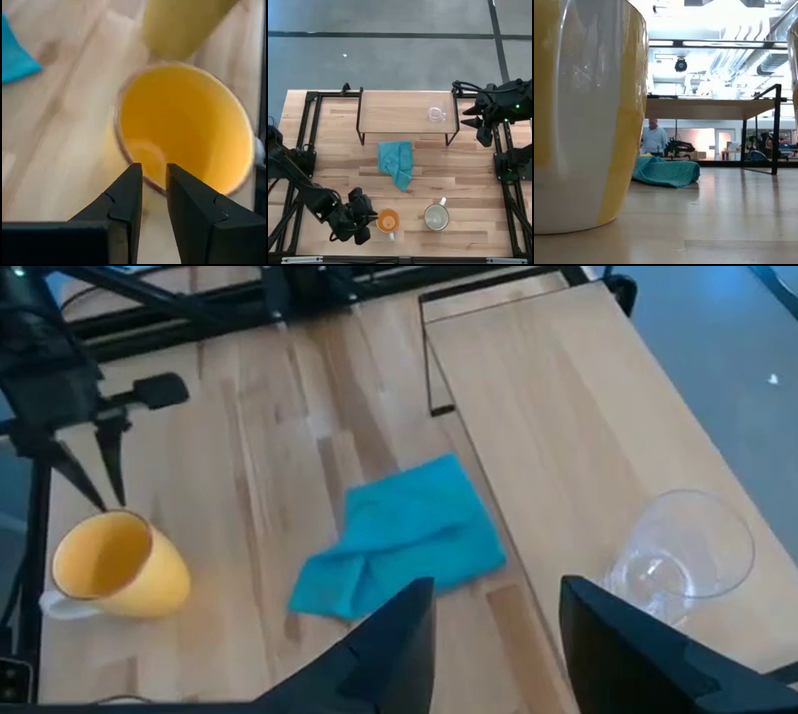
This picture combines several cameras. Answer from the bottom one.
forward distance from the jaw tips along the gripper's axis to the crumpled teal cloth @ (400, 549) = 39.4 centimeters.
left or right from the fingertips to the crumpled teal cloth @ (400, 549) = Left.
